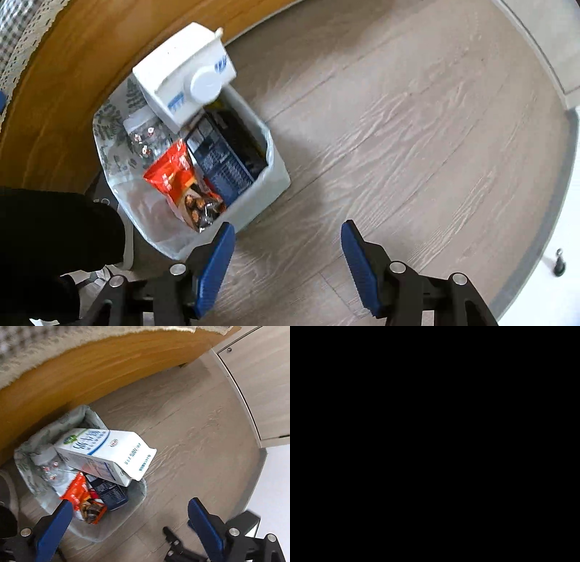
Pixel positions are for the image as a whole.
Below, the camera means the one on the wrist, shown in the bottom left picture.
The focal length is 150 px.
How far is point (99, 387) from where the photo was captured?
0.355m

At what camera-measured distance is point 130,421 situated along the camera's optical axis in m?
0.542

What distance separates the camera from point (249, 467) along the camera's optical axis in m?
0.890

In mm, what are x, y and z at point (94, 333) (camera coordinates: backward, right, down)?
(-146, -56, -138)

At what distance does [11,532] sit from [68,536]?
0.193 m

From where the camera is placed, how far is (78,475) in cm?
33.6

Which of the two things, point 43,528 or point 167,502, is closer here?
point 43,528

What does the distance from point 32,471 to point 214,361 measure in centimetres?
122.5

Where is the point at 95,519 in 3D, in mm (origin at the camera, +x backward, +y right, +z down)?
(-350, -127, 194)

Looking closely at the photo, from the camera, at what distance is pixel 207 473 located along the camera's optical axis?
67.1 cm

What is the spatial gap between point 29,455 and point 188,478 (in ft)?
1.876

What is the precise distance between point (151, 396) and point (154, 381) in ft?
0.279

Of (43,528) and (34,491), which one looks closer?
(43,528)

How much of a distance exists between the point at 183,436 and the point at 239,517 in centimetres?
51.6

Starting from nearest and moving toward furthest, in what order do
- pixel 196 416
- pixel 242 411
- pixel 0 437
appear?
1. pixel 0 437
2. pixel 196 416
3. pixel 242 411

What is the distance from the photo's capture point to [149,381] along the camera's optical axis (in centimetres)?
61.6

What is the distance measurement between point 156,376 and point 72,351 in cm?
53.9

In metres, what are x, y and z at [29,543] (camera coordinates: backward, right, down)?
(-0.050, -0.059, 0.050)

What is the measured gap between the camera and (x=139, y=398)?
0.577 m

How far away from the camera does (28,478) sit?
23.1 cm

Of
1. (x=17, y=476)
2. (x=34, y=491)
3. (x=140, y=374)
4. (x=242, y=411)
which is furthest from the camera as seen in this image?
(x=242, y=411)

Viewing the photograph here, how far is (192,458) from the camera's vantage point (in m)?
0.642

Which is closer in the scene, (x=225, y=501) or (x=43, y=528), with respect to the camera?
(x=43, y=528)
